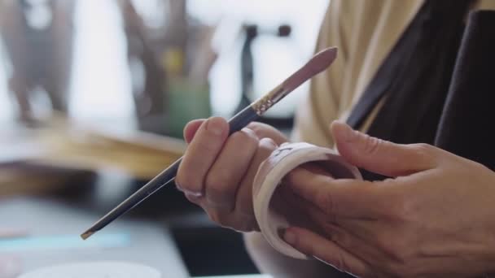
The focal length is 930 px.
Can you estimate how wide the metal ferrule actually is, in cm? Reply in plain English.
Just about 0.7 cm.
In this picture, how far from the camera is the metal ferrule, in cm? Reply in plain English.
Looks like 56.7 cm.
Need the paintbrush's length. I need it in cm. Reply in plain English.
19.4 cm.
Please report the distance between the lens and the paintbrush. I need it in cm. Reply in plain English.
Around 57.9 cm.
